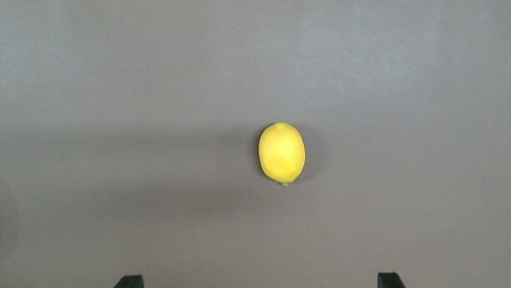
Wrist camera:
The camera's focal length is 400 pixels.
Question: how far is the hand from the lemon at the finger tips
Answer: Roughly 13.9 inches

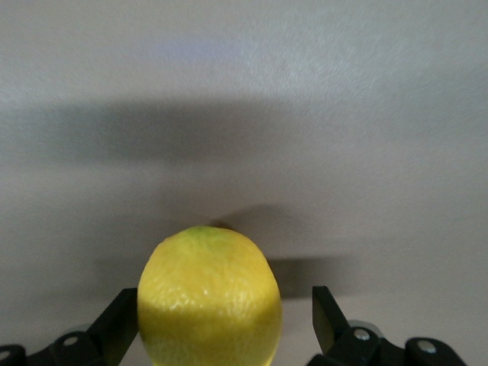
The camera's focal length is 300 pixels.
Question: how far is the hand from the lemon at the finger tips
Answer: Roughly 2.1 inches

